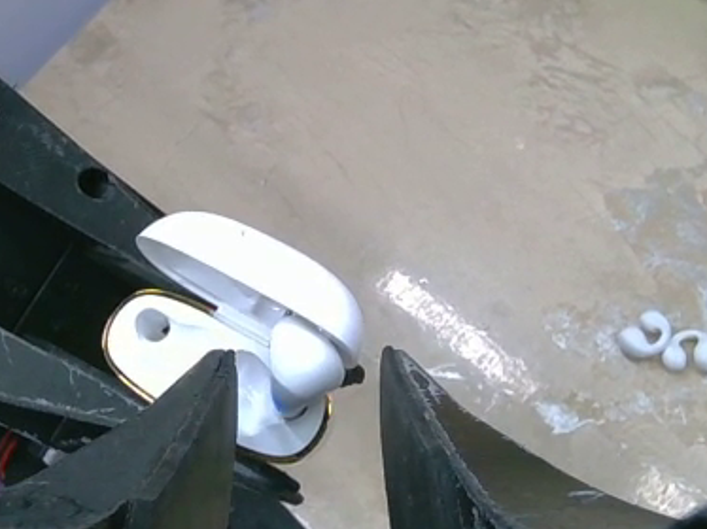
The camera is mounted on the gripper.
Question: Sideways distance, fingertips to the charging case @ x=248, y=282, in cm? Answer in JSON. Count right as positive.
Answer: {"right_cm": -1.1}

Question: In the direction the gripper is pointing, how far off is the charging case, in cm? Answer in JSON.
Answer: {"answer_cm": 1.2}

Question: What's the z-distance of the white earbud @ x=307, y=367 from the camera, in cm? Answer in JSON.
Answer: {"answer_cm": 14.8}

